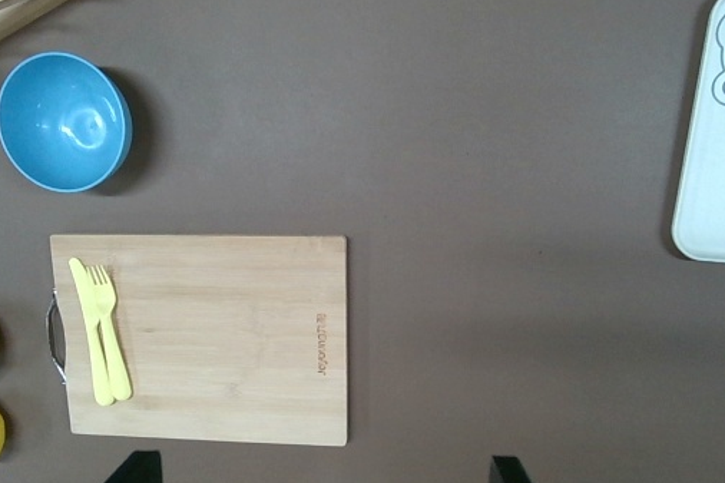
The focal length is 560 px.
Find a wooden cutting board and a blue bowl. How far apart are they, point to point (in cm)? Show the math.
Wooden cutting board: pixel (231, 324), depth ≈ 61.3 cm
Blue bowl: pixel (65, 126), depth ≈ 58.1 cm
Offset across the image ≈ 27.0 cm
Depth offset = 61.3 - 58.1 = 3.2 cm
Distance = √(offset across the image² + depth offset²) = √(27.0² + 3.2²) = 27.2 cm
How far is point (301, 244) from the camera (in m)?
0.59
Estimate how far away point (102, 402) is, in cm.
63.7
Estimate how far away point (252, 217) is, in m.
0.60
